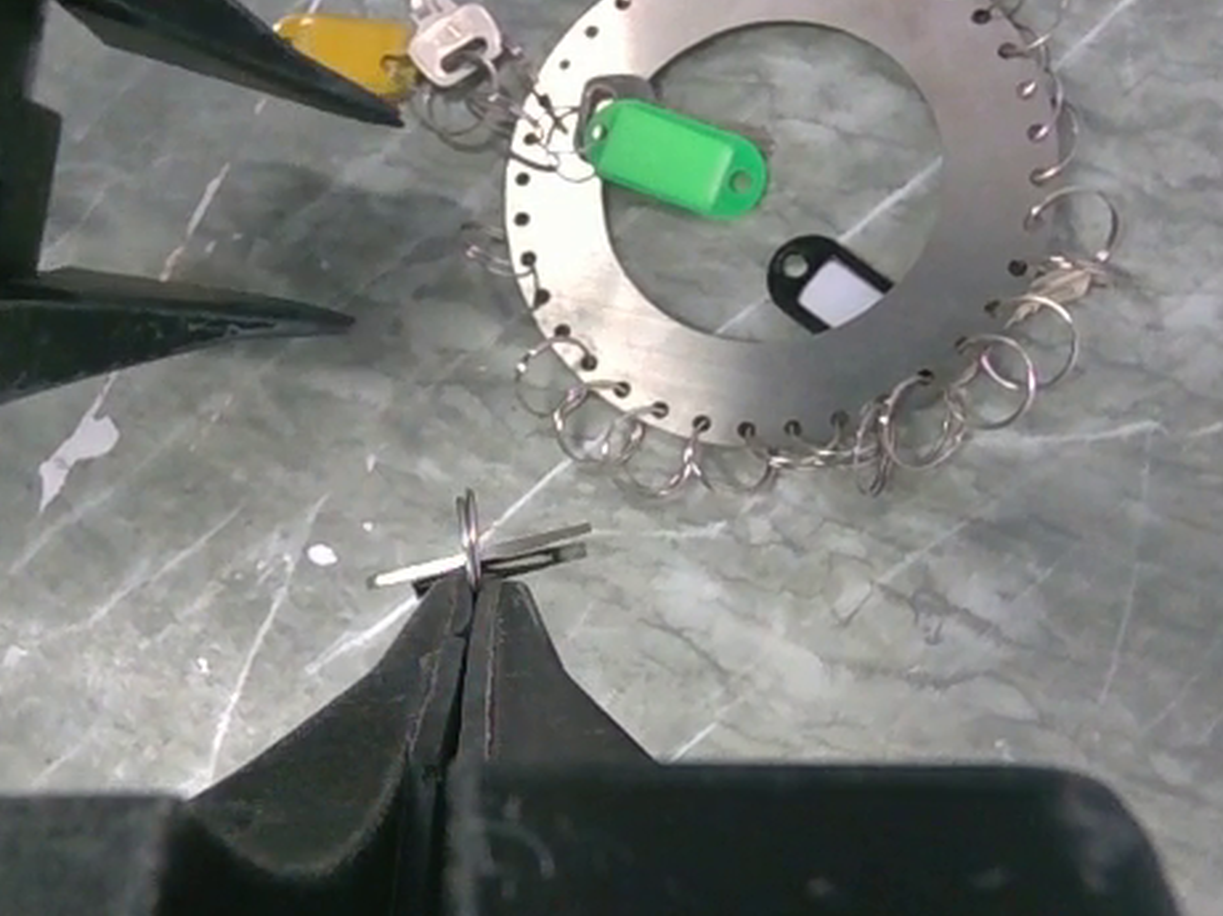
Q: If the camera image were flipped horizontally, on which side of the silver key located at 454,46 would the green tag located at 659,152 appear, right or left?
a: left
b: right
A: a
Q: Suppose the image is rotated so its left edge becomes the top edge. Would the green tag located at 659,152 be below or above the silver key located at 454,46?
a: below
b: above
A: a
